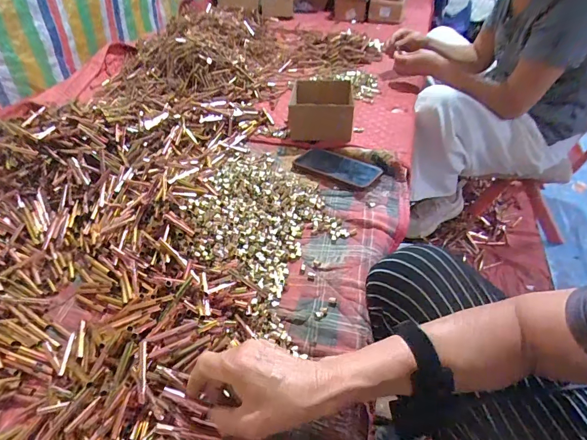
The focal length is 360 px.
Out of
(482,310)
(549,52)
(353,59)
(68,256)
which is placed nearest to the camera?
(482,310)

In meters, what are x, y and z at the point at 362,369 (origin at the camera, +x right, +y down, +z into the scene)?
(0.061, 0.132, 0.313)

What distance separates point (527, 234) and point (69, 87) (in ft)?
4.84

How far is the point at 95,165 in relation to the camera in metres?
0.62

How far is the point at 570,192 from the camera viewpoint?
1340 mm

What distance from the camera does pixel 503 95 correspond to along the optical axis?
34.30 inches

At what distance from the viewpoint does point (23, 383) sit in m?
0.39

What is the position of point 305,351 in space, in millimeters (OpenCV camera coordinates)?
(14, 147, 399)

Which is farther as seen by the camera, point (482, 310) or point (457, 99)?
point (457, 99)

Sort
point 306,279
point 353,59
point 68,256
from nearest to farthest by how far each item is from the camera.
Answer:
point 306,279, point 68,256, point 353,59

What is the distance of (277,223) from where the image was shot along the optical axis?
0.54 metres

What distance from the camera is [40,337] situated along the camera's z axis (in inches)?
16.77

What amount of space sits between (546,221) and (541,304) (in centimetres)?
112.2

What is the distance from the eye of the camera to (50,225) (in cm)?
56.1

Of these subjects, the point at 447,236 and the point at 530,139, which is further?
the point at 447,236

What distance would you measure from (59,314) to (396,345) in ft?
1.37

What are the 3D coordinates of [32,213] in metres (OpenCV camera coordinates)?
(-0.413, -0.010, 0.563)

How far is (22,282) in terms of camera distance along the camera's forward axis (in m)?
0.49

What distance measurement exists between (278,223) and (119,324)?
249 millimetres

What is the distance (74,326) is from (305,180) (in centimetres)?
40.5

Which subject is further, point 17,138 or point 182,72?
point 182,72

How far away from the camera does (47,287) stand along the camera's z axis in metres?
0.49

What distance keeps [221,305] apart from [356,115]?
0.56 metres
